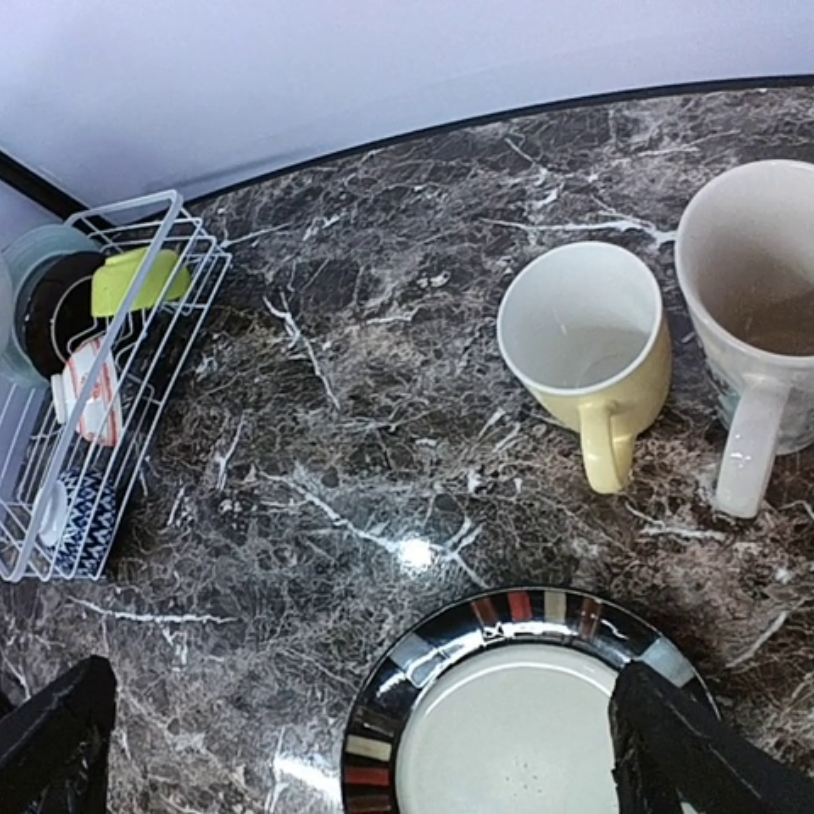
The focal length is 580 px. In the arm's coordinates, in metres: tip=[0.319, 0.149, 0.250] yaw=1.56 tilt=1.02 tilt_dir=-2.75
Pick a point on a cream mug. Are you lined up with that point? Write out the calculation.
Cream mug: at (584, 329)
Going straight down, the gripper lands at: (600, 667)
Offset right in the picture ~ 0.024 m (measured parallel to the ground, though from here the point appears left of the landing spot)
Offset up in the picture ~ 0.170 m
Picture right, in the arm's axes = (cos(yaw), sin(yaw)) = (cos(1.56), sin(1.56)) = (0.011, 1.000)
Picture up, in the arm's axes = (-sin(yaw), cos(yaw)) = (-1.000, 0.011)
Move = offset right * picture right + offset up * picture up = 0.024 * (0.011, 1.000) + 0.170 * (-1.000, 0.011) = (-0.170, 0.026) m
New position = tip + move = (0.319, 0.149) + (-0.170, 0.026) = (0.149, 0.175) m
Distance to move = sqrt((-0.170)**2 + 0.026**2) = 0.172 m
Lined up (within 0.02 m)? 0.172 >= 0.02, so no
